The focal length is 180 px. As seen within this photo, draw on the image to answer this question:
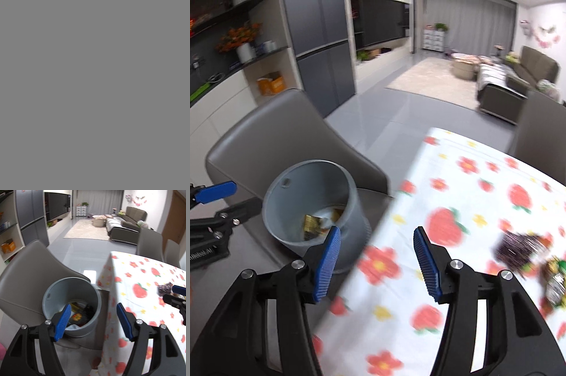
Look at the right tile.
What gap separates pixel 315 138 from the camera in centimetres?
53.4

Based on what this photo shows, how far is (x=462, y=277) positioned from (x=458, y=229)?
25.8cm

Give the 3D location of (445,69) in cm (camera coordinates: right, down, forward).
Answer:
(136.0, -236.0, 281.0)

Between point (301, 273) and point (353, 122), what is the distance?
1867mm

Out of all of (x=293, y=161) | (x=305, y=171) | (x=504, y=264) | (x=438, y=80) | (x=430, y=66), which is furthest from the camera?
(x=430, y=66)

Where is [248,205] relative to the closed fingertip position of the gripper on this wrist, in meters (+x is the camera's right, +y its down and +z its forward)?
(-0.118, -0.019, 0.000)

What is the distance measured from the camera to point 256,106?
1182 mm

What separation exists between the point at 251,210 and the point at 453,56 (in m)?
3.59

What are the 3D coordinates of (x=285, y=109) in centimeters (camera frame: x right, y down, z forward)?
(-27.1, -23.1, 43.4)

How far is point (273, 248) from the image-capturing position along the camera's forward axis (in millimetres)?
434

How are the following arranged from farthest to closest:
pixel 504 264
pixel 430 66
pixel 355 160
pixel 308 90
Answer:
pixel 430 66 > pixel 308 90 > pixel 355 160 > pixel 504 264

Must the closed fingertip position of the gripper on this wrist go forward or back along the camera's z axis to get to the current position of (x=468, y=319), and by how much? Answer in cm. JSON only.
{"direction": "back", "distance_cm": 8.5}

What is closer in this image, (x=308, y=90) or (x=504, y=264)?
(x=504, y=264)

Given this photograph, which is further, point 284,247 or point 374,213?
point 374,213

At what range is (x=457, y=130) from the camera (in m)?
1.63

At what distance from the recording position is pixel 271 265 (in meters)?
0.93

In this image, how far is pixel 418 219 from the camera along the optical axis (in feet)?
1.03

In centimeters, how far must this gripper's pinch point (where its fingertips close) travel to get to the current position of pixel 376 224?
51.0

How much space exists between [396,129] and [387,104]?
0.52m

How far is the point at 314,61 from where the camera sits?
1283mm

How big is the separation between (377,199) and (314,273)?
615 millimetres

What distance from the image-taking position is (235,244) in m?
1.00

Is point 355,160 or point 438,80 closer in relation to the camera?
point 355,160

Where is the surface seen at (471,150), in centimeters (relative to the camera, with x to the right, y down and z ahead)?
(24.5, -9.9, 41.4)

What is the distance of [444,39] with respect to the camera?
3675mm

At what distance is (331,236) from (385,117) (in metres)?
1.86

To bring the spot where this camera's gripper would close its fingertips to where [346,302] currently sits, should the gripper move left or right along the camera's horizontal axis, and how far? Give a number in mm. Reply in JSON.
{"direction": "left", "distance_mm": 49}
